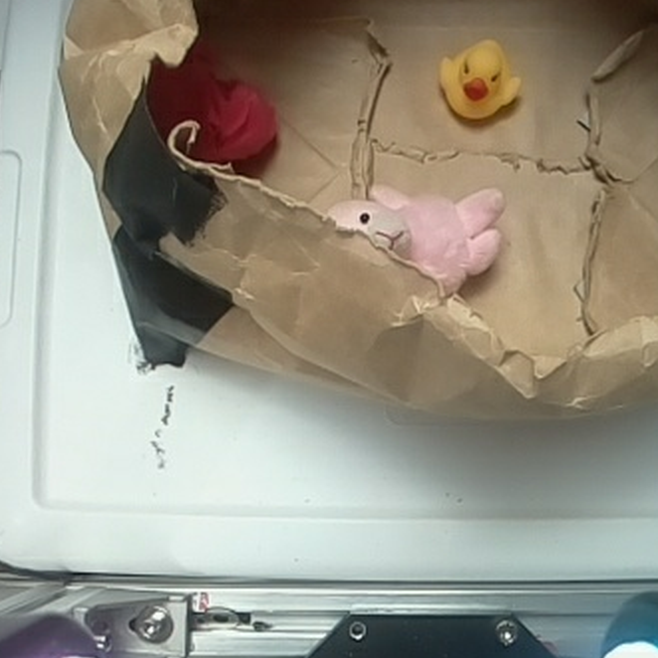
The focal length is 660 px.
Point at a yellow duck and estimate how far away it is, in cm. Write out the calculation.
Location: (476, 80)
Edge pixels: (446, 98), (508, 66)
Size in pixels = √((508 − 446)² + (98 − 66)²) = 70 px
Actual size ≈ 2.9 cm
Distance = focal length × actual size / size in pixels = 660 × 2.9 / 70 = 27.3 cm
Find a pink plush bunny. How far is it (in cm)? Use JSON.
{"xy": [450, 239], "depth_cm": 25.6}
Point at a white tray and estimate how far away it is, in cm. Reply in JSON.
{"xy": [211, 468], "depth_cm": 28.5}
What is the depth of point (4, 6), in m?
0.311
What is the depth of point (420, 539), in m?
0.279
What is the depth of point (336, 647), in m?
0.260
